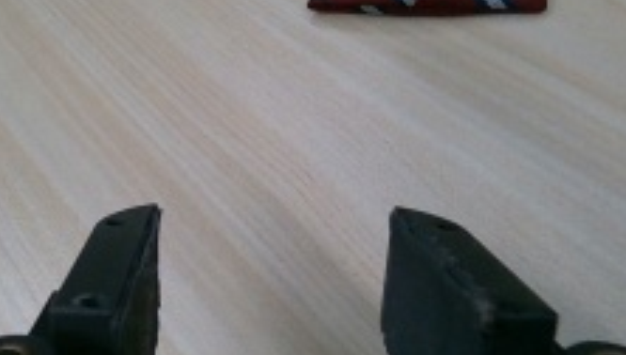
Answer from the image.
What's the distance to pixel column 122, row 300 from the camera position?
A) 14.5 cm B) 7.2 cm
B) 7.2 cm
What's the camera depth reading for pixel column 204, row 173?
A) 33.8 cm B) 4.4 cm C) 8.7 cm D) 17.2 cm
D) 17.2 cm
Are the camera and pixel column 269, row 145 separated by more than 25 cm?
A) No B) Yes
A) No
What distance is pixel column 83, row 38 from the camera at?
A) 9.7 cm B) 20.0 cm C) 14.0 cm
B) 20.0 cm
